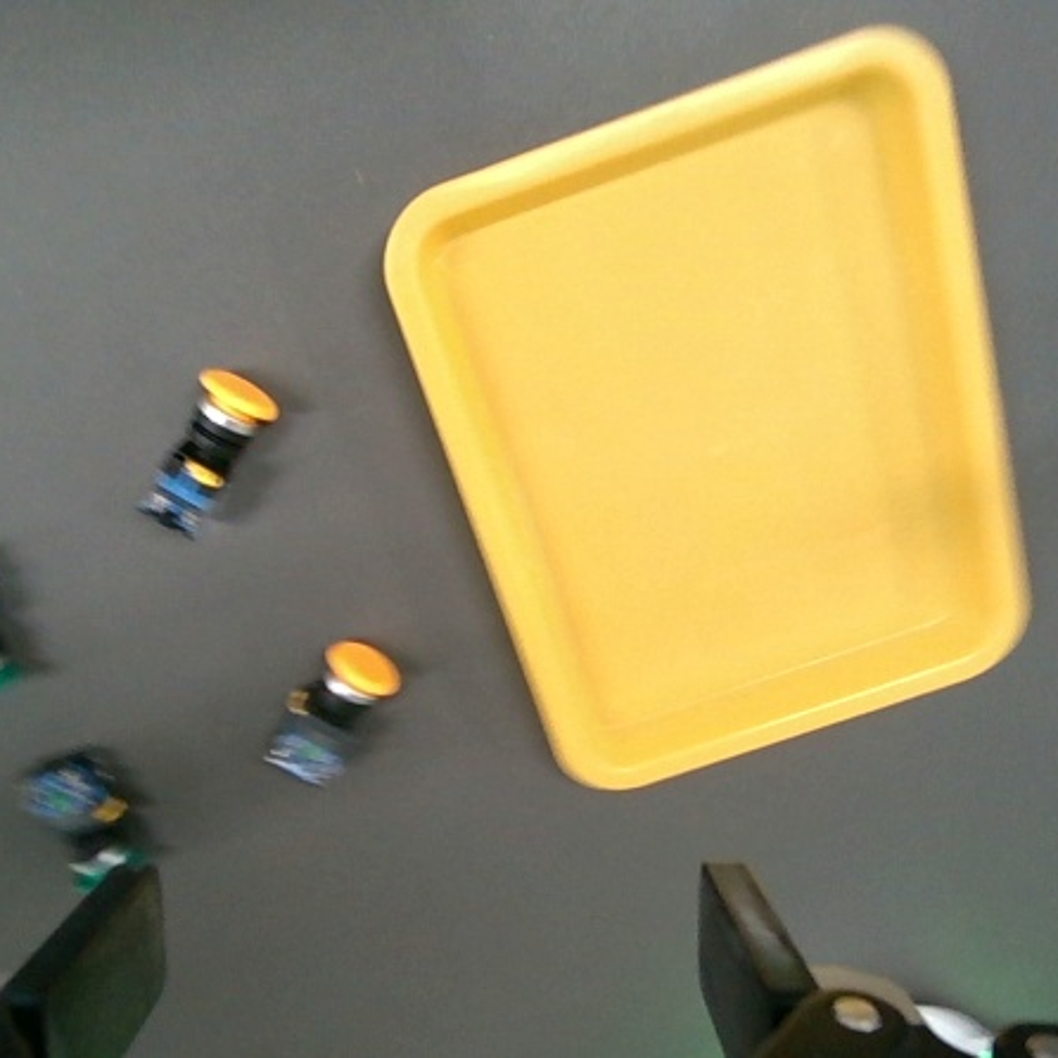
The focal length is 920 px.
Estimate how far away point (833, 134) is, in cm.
43.3
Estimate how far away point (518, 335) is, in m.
0.459
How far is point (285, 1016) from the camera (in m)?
0.604
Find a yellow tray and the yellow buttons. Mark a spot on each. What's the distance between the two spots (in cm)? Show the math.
Yellow tray: pixel (715, 404), depth ≈ 47.5 cm
Yellow buttons: pixel (212, 440), depth ≈ 44.3 cm
Offset across the image ≈ 25.2 cm
Depth offset = 47.5 - 44.3 = 3.2 cm
Straight-line distance = √(offset across the image² + depth offset²) = √(25.2² + 3.2²) = 25.4 cm
